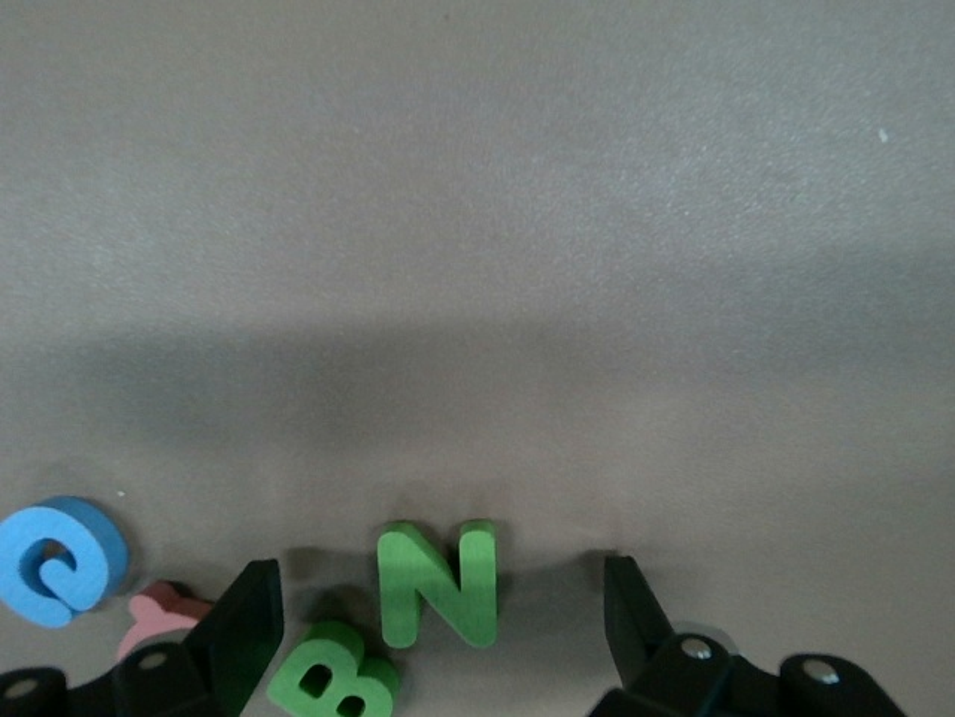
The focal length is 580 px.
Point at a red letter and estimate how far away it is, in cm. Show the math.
Position in the image: (157, 620)
Opposite edges: (145, 589), (164, 632)
Span in pixels = √((164 - 145)² + (632 - 589)²) = 47 px
Actual span ≈ 1.3 cm
Depth = focal length × actual span / span in pixels = 580 × 1.3 / 47 = 16.0 cm
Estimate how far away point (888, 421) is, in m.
0.14
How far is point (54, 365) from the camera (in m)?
0.15
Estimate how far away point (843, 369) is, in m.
0.14
